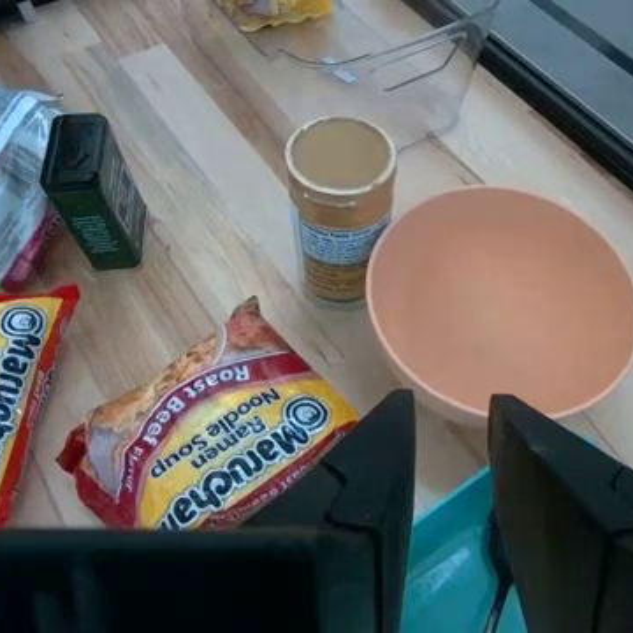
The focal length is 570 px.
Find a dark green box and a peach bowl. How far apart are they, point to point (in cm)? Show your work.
Dark green box: at (87, 176), depth ≈ 31.3 cm
Peach bowl: at (503, 296), depth ≈ 37.0 cm
Difference across the image ≈ 24.8 cm
Depth difference = 37.0 - 31.3 = 5.7 cm
Total distance = sqrt(difference across the image^2 + depth difference^2) = sqrt(24.8^2 + 5.7^2) = 25.4 cm
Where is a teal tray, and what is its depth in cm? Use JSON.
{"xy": [449, 586], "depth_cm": 29.0}
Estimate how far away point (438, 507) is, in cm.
26.3
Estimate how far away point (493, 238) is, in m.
0.359
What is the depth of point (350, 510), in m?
0.062
